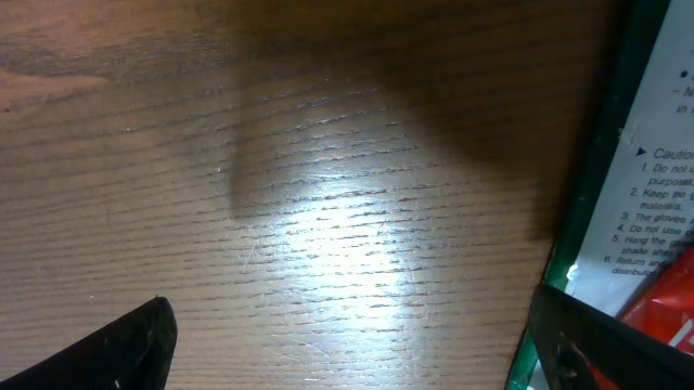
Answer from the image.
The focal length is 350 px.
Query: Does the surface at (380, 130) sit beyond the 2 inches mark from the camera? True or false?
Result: True.
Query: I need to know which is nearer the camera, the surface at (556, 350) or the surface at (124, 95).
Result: The surface at (556, 350).
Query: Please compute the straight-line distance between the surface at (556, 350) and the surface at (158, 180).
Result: 4.9 inches.
